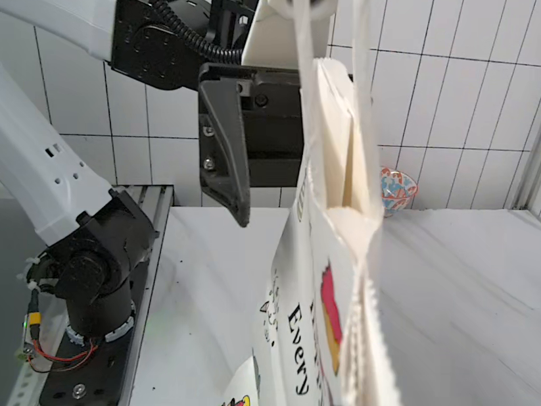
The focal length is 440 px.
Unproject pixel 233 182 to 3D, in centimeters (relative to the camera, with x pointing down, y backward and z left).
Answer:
(-1.1, -24.7, 1.8)

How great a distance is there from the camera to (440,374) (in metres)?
0.446

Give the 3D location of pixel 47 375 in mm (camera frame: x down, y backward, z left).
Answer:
(151, -475, 204)

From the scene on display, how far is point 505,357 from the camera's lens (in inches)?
18.02

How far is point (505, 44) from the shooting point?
2.268 ft

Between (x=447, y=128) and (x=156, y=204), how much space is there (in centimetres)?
51.5

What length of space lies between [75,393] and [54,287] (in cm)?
9.4

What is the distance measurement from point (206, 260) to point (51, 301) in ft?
0.565

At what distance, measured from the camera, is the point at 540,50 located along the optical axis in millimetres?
697

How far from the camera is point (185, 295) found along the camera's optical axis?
568 mm

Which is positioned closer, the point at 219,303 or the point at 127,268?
the point at 127,268

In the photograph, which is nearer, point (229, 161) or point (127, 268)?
point (229, 161)

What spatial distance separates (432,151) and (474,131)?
0.088m

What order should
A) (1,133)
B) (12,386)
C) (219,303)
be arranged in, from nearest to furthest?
1. (1,133)
2. (12,386)
3. (219,303)

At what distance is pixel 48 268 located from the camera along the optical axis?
474mm

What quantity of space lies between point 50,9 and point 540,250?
65.8 cm

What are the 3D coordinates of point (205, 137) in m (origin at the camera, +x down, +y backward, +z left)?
(-0.035, -0.259, 0.034)

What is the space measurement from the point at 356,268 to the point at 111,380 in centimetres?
43.3

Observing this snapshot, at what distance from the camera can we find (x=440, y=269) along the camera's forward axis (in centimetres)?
58.3

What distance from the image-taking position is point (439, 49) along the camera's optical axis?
27.21 inches

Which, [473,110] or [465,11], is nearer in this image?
[465,11]

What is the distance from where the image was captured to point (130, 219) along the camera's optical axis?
482 mm

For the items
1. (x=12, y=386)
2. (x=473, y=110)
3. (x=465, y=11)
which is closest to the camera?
(x=12, y=386)
